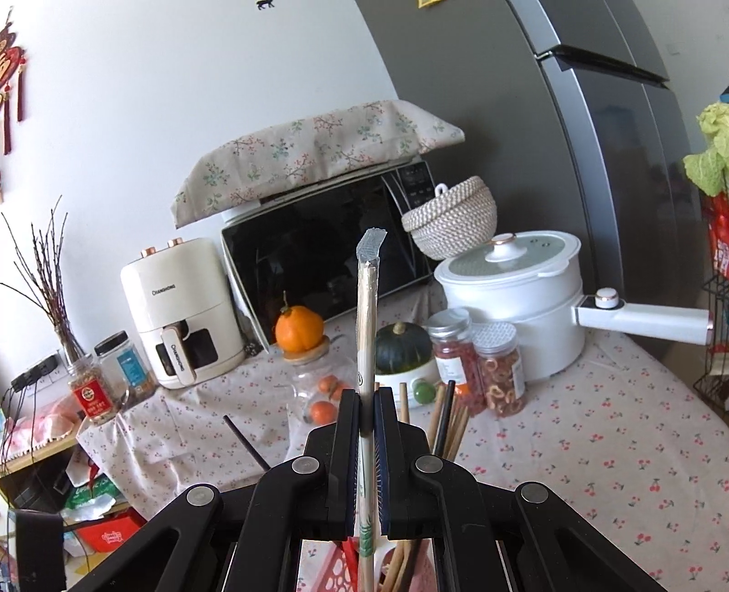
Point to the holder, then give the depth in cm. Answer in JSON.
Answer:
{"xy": [424, 578], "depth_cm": 16.9}

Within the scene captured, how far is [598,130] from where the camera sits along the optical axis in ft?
1.470

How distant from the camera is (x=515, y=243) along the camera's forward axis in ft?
1.675

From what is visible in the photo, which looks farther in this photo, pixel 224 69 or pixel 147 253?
pixel 224 69

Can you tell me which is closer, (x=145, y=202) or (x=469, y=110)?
(x=469, y=110)

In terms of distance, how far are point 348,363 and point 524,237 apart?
0.379m

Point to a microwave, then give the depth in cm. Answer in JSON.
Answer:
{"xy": [319, 264], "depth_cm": 64.7}

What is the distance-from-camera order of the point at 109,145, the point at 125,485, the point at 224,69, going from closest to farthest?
1. the point at 125,485
2. the point at 109,145
3. the point at 224,69

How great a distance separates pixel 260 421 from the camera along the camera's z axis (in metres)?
0.670

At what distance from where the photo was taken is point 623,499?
21.7 centimetres

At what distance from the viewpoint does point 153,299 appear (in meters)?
0.584

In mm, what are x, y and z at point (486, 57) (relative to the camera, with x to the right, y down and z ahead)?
(271, -556, 563)

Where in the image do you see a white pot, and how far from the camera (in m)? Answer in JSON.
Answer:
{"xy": [514, 292], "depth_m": 0.400}

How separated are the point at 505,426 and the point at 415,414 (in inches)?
5.65

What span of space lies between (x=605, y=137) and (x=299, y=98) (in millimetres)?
835

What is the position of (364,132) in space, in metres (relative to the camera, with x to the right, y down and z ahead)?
(-0.002, -0.346, 0.605)

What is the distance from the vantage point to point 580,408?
0.365m

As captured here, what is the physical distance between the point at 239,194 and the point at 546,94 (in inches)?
24.22

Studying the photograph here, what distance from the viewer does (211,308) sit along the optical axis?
65.1cm

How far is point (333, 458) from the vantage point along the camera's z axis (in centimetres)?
8.3
